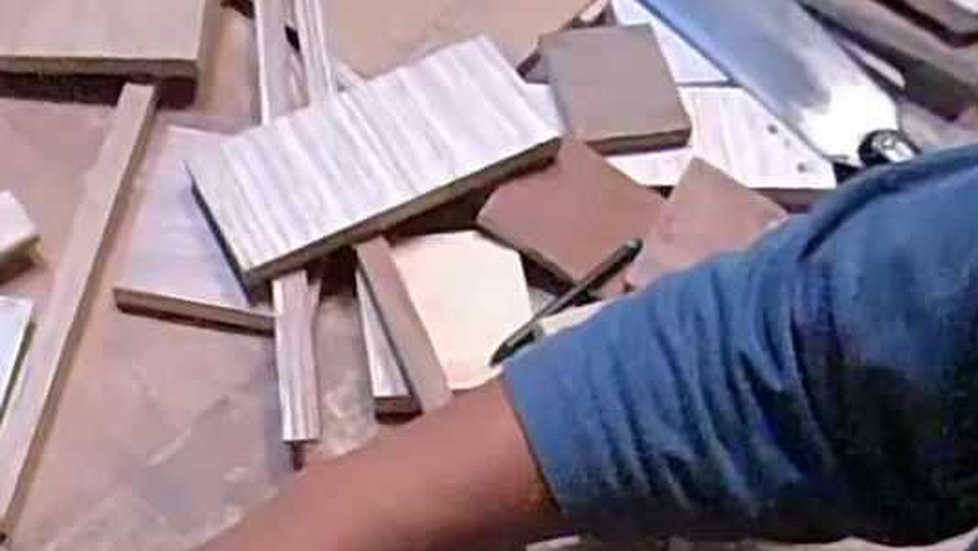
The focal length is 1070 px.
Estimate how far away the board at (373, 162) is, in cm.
59.6
